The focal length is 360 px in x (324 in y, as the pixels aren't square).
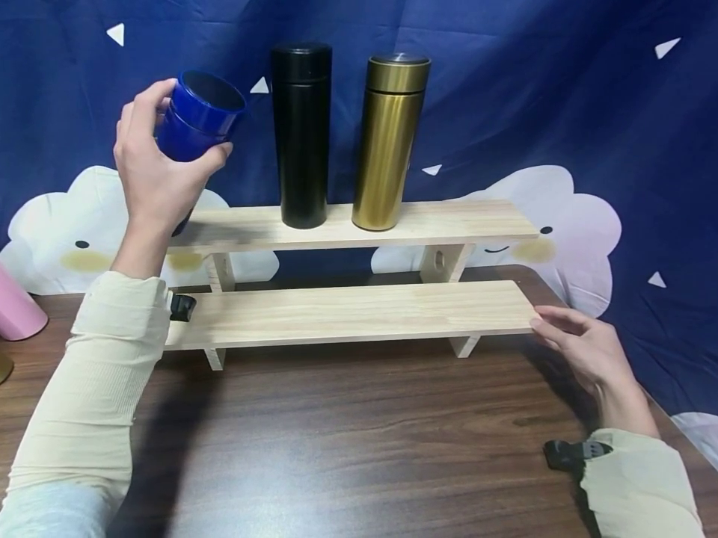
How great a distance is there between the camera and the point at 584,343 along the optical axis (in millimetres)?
456

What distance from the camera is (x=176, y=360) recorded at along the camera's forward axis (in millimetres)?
514

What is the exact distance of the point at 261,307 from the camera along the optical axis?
0.502 meters

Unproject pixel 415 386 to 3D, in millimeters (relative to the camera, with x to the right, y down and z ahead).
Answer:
(78, 182, 514)

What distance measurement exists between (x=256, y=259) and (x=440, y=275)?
0.315 m

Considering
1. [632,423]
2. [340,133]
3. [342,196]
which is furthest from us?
[342,196]

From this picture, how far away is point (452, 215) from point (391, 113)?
201 mm

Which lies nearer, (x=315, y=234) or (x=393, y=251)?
(x=315, y=234)

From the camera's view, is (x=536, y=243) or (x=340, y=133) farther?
(x=536, y=243)

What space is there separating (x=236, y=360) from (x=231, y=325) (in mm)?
81

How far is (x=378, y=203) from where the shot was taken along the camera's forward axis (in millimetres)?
486

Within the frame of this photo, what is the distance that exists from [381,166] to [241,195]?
0.235 meters

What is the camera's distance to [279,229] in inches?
19.17

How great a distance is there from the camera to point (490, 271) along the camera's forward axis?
0.751 meters

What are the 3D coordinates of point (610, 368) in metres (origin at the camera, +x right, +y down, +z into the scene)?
(0.271, 0.121, 0.429)

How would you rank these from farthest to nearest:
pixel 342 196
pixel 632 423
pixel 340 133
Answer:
pixel 342 196, pixel 340 133, pixel 632 423

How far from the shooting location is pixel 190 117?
31.9 centimetres

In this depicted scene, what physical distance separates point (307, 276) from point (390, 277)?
0.170 meters

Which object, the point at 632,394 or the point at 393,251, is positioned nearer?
the point at 632,394

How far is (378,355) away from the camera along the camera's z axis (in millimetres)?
550

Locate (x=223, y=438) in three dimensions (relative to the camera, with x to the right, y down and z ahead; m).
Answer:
(-0.171, 0.239, 0.433)

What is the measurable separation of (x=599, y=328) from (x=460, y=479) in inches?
10.32

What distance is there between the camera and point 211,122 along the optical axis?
322mm
